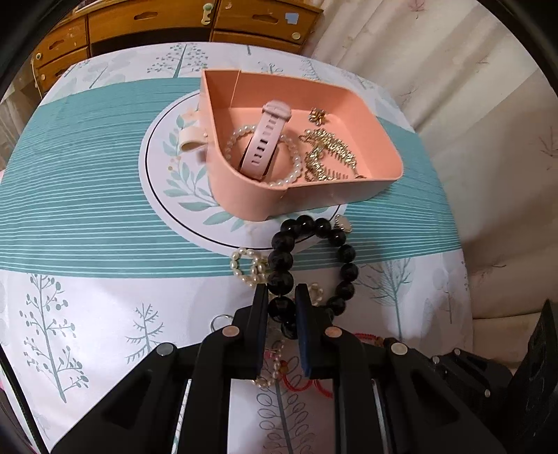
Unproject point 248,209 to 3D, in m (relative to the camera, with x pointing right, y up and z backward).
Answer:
(-0.020, 0.018, -0.142)

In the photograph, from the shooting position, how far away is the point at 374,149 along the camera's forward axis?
0.673 feet

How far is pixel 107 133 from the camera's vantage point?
0.138 m

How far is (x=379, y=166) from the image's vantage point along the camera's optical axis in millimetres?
205

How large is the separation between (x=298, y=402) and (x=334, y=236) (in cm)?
13.5

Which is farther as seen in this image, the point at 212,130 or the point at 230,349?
the point at 212,130

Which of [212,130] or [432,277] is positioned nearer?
[212,130]

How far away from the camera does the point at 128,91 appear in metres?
0.158

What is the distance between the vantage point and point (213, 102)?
6.70 inches

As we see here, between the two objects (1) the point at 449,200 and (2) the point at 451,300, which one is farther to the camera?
(1) the point at 449,200

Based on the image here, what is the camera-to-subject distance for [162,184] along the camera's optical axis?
14.5 centimetres

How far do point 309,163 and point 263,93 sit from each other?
0.292 feet

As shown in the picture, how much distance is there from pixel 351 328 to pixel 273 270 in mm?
87

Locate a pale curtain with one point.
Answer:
(436, 52)

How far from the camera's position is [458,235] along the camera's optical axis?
270 mm

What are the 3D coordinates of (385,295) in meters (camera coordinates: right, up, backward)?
(0.101, -0.055, -0.179)

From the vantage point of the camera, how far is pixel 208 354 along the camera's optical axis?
64 mm
